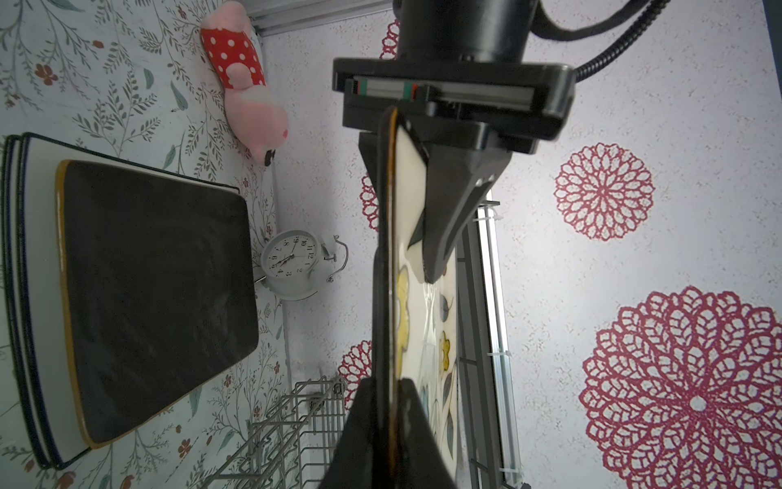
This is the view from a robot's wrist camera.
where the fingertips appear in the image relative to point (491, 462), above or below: Above
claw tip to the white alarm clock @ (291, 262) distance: 40.7 centimetres
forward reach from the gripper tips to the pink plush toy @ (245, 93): 38.4 centimetres
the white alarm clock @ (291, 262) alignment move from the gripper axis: Left 16.0 centimetres and down 15.8 centimetres
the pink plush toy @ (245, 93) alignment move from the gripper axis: Left 20.2 centimetres and up 8.4 centimetres
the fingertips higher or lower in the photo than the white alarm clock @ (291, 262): Lower
